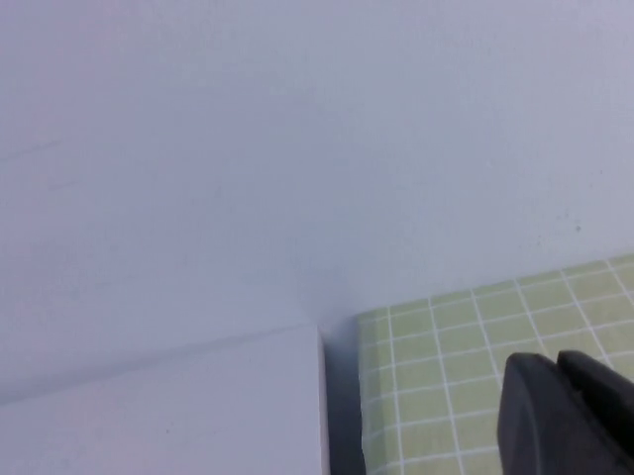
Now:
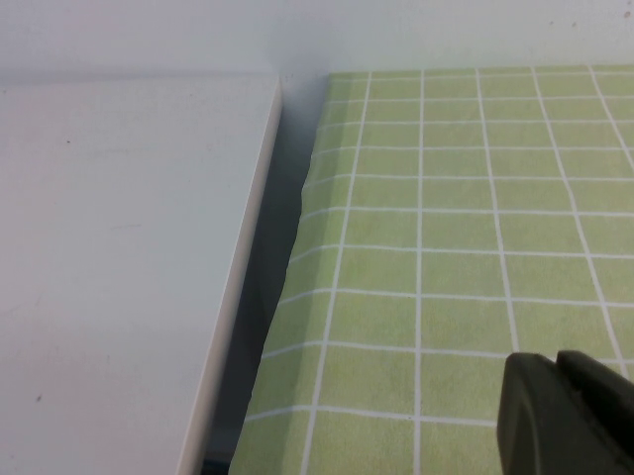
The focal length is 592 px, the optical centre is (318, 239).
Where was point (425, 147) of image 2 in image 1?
[448, 382]
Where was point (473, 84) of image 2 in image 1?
[472, 306]
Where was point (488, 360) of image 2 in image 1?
out of view
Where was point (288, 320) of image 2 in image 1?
out of view
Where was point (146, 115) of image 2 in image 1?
[220, 386]
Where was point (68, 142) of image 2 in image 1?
[166, 427]
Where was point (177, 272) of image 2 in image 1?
out of view
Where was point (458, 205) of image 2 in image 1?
[485, 440]
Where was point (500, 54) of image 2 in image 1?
[487, 275]
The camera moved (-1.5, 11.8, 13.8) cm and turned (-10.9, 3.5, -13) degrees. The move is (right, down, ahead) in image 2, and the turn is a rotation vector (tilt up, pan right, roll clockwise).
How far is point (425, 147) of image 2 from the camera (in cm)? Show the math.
In image 1: (448, 382)
Lens distortion: small
Corrected for the turn = (448, 382) rotated by (10.9, -3.5, 13) degrees = (386, 287)
Disparity in y = 287 - 147 = 140 px
Pixels from centre = 287 - 239 = 48 px
Depth = (focal length · move down - pixels from centre · move ahead) / disparity = (592 · 11.8 - 48 · 13.8) / 140 = (6985.6 - 662.4) / 140 = 6323.2 / 140 = 45.2 cm
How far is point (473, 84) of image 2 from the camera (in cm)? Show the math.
In image 1: (472, 306)
Lens distortion: small
Corrected for the turn = (472, 306) rotated by (10.9, -3.5, 13) degrees = (427, 222)
Disparity in y = 222 - 84 = 138 px
Pixels from centre = 222 - 239 = -17 px
Depth = (focal length · move down - pixels from centre · move ahead) / disparity = (592 · 11.8 - (-17) · 13.8) / 138 = (6985.6 - (-234.6)) / 138 = 7220.2 / 138 = 52.3 cm
